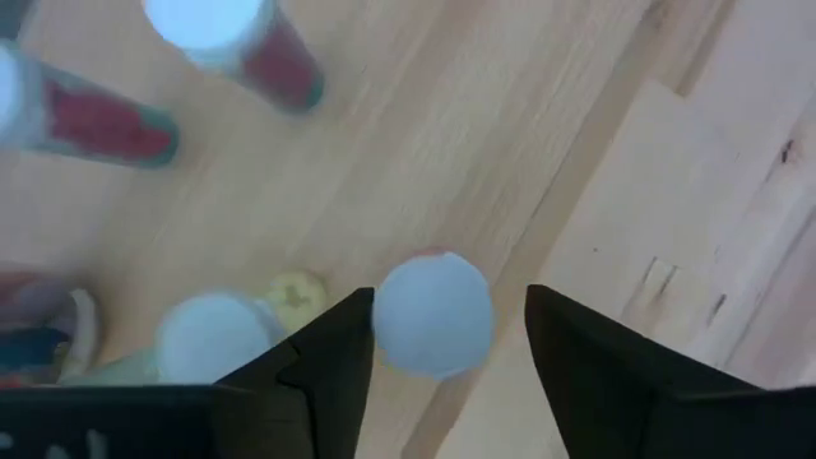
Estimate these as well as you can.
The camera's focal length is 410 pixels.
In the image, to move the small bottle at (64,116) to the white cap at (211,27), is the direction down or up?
up
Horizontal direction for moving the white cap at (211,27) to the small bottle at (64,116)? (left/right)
left
